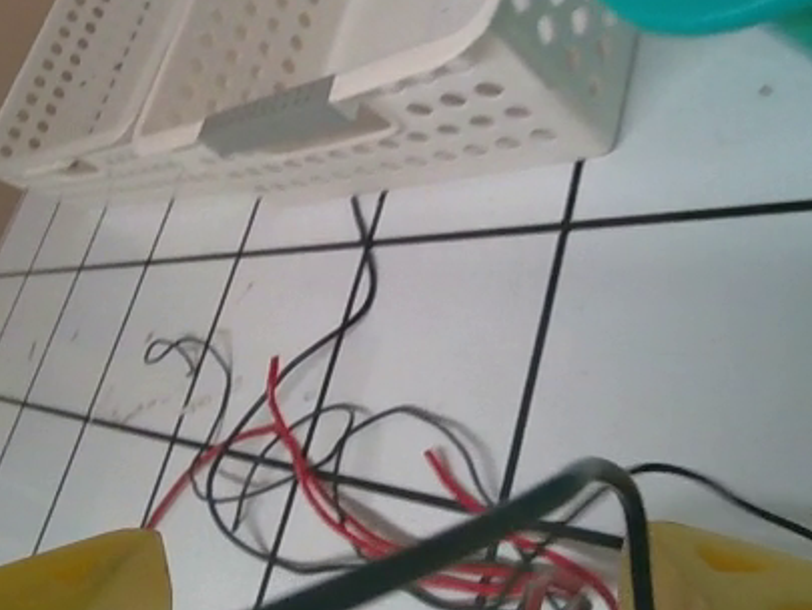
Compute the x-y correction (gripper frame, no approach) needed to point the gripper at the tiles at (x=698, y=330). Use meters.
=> 0.090 m right; 0.042 m down
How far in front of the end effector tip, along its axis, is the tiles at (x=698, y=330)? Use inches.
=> 5.0 in
